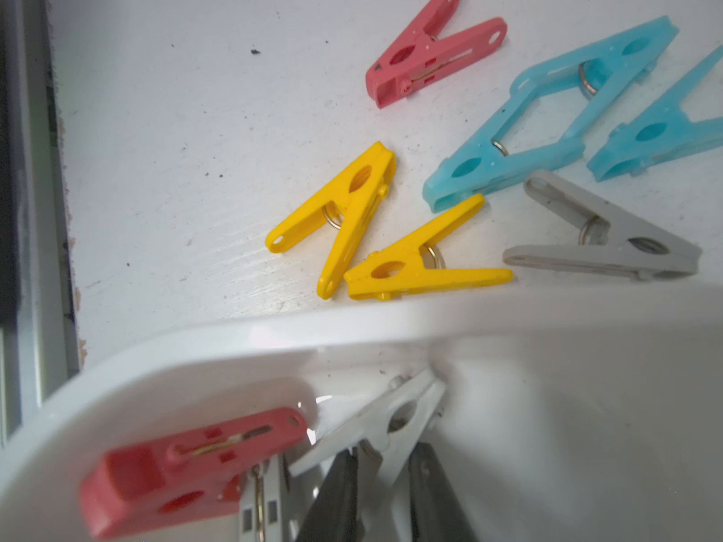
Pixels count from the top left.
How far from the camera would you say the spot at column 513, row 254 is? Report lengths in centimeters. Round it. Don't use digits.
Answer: Ten centimetres
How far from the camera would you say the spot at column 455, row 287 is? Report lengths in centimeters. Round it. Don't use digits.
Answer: Ten centimetres
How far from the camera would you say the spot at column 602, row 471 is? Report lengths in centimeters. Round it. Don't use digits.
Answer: Nine centimetres
